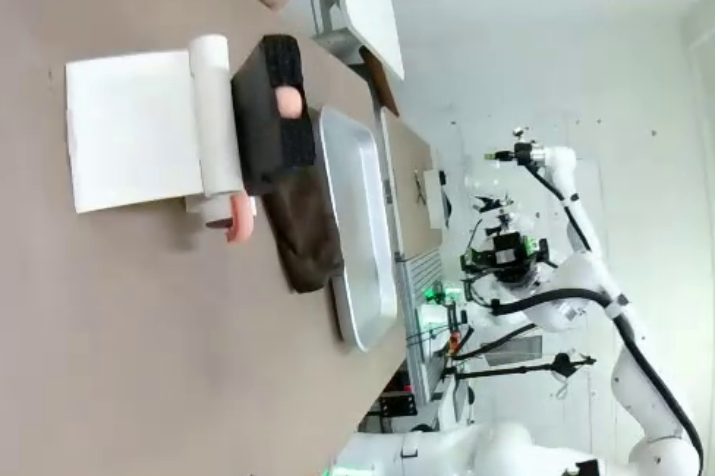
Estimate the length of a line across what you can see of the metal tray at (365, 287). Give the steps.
Real size ≈ 37.8 cm
Opposite edges: (343, 114), (371, 348)
Size in the image = √((371 − 343)² + (348 − 114)²) = 236 px
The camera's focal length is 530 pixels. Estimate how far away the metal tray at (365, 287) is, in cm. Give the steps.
Distance from the camera = focal length × real size ÷ size in the image = 530 × 37.8 ÷ 236 = 84.9 cm
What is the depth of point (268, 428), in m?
0.52
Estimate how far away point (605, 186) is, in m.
3.51
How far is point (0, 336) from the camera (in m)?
0.24
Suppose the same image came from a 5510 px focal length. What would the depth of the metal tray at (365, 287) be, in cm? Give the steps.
Distance from the camera = focal length × real size ÷ size in the image = 5510 × 37.8 ÷ 236 = 882.5 cm
